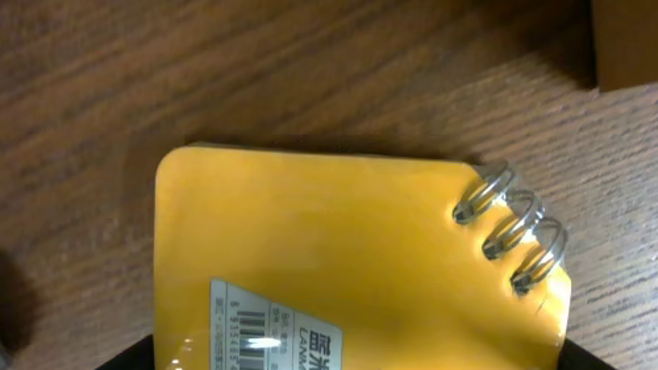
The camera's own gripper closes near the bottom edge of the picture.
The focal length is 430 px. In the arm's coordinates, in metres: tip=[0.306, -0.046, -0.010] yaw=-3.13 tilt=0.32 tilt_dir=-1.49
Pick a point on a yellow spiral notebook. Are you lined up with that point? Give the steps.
Yellow spiral notebook: at (362, 282)
Where the gripper would land: (352, 354)
Error right in the image: about 0.002 m
Error up in the image: about 0.022 m
Image right, in the arm's axes = (cos(yaw), sin(yaw)) = (cos(-3.13), sin(-3.13)) = (-1.000, -0.012)
Image up, in the arm's axes = (-sin(yaw), cos(yaw)) = (0.012, -1.000)
Move = error right * image right + error up * image up = 0.002 * (-1.000, -0.012) + 0.022 * (0.012, -1.000) = (-0.002, -0.022) m
Goal = tip + move = (0.306, -0.046) + (-0.002, -0.022) = (0.304, -0.068) m
Distance to move = sqrt((-0.002)^2 + (-0.022)^2) = 0.022 m
Lined up (within 0.02 m)? 0.022 >= 0.02, so no
